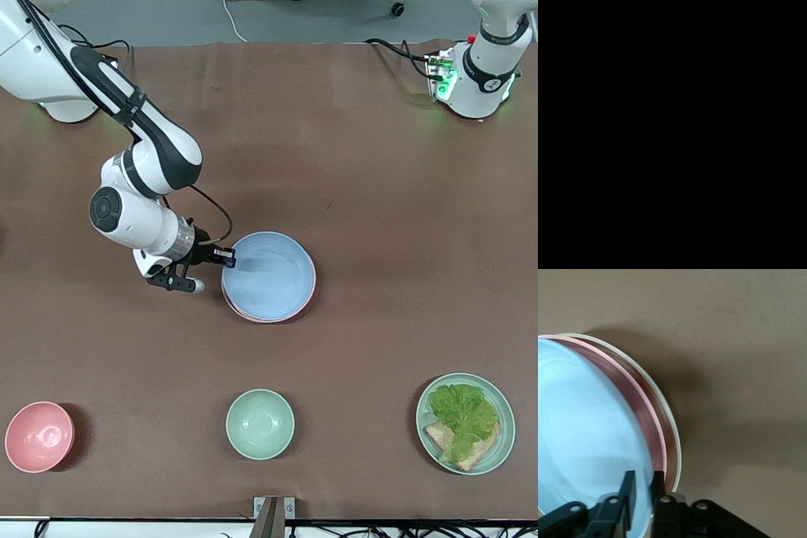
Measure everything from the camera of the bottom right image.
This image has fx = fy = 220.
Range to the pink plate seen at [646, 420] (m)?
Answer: 0.157m
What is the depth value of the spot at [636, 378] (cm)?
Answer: 15.9cm
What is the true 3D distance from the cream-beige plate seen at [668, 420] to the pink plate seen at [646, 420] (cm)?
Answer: 1.8cm
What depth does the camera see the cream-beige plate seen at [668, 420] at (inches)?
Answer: 6.5in
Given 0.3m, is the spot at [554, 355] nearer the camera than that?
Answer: yes
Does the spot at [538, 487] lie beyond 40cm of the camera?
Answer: no
